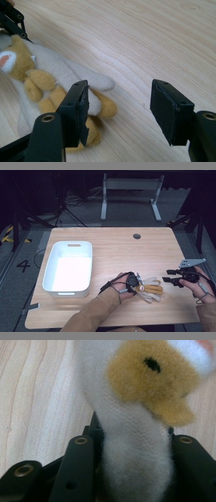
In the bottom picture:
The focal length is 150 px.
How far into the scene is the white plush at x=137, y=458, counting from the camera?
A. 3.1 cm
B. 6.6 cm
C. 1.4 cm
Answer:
B
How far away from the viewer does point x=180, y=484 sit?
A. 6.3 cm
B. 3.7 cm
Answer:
A
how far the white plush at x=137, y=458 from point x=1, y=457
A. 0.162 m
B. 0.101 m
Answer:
B
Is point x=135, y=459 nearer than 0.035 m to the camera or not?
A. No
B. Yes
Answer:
A
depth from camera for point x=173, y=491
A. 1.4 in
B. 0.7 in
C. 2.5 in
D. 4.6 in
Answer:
C
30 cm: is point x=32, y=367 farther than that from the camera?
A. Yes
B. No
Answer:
B
